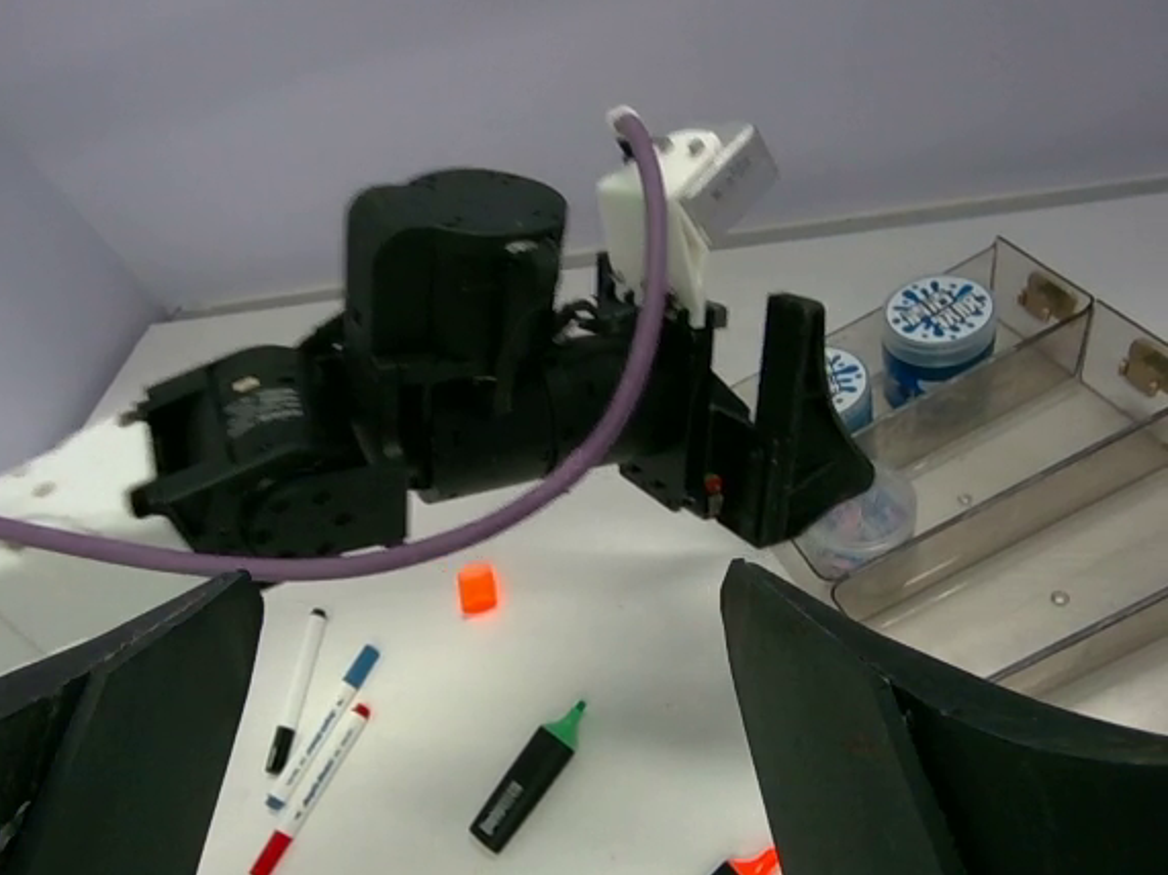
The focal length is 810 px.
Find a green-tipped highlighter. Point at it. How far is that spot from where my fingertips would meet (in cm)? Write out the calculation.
Where the fingertips would meet: pixel (488, 585), depth ≈ 14.9 cm
Green-tipped highlighter: pixel (551, 745), depth ≈ 47.4 cm
Forward = object depth − fingertip depth = 47.4 − 14.9 = 32.5 cm
Right of the fingertips ≈ 2.5 cm
Down from the fingertips ≈ 13.6 cm
Total distance = √(forward² + right² + down²) = √(32.5² + 2.5² + 13.6²) = 35.3 cm
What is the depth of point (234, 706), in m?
0.136
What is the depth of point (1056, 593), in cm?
43.4
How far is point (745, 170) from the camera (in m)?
0.283
